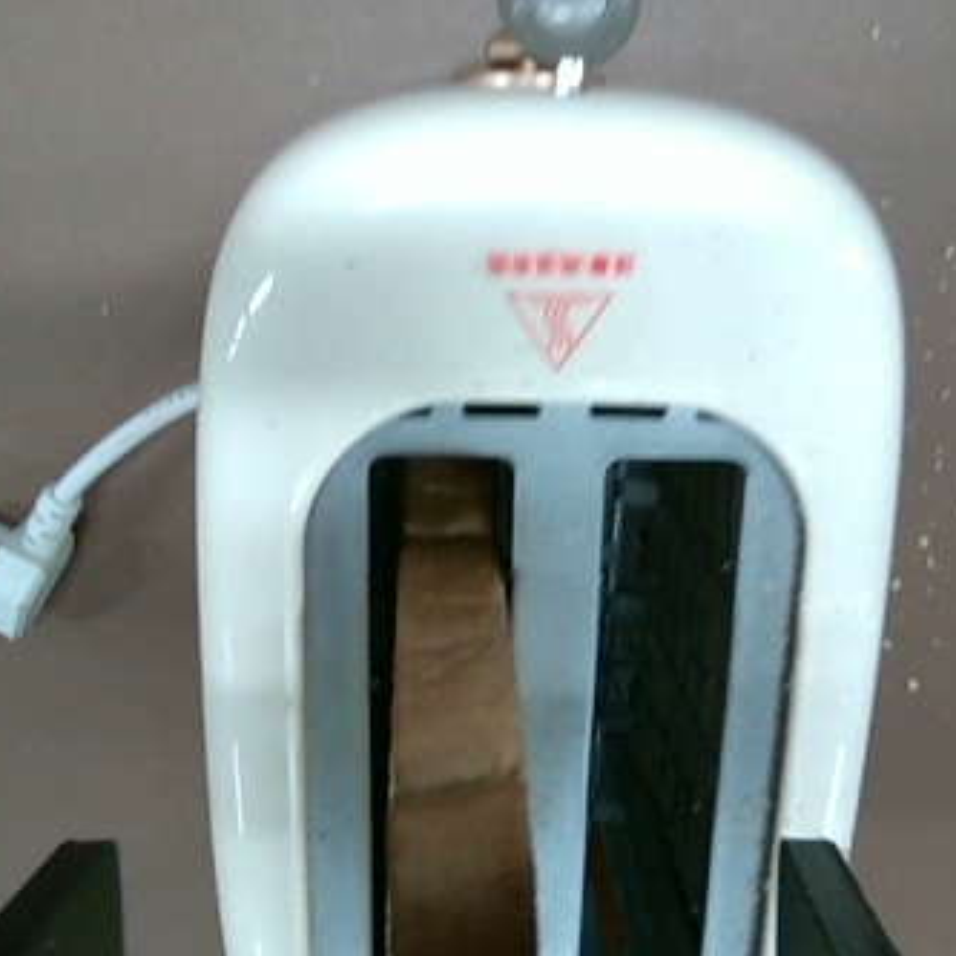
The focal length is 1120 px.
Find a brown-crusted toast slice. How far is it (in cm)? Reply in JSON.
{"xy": [457, 808], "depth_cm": 14.8}
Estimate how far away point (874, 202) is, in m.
0.346
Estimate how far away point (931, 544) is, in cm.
38.0
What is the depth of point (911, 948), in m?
0.426
